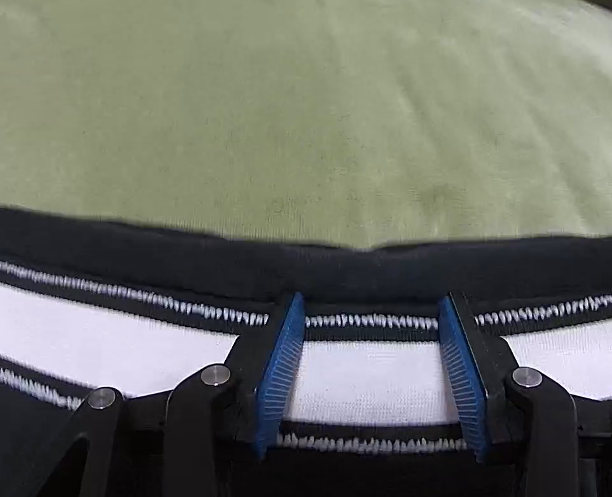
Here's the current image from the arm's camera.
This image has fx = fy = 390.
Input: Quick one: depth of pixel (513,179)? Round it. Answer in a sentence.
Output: It's about 0.16 m away.
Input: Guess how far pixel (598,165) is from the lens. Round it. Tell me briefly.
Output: About 0.17 m from the camera.
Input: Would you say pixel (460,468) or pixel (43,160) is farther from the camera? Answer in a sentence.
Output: That would be pixel (43,160).
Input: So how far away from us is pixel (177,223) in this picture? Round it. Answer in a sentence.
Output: I'd say 0.15 m.
